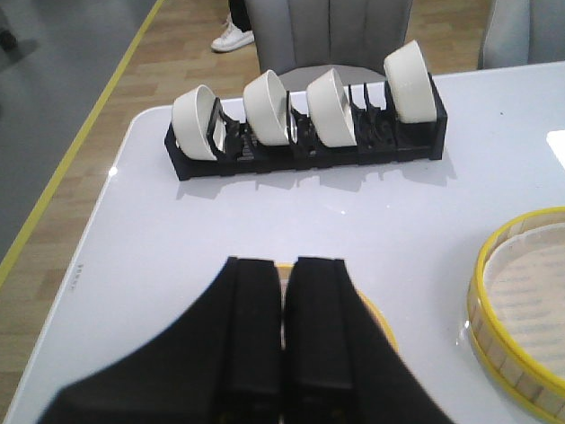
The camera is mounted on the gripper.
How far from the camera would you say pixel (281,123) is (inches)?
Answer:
25.0 inches
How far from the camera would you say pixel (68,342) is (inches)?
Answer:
20.6 inches
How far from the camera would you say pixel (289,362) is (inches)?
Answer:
3.3 inches
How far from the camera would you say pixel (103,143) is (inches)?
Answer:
88.0 inches
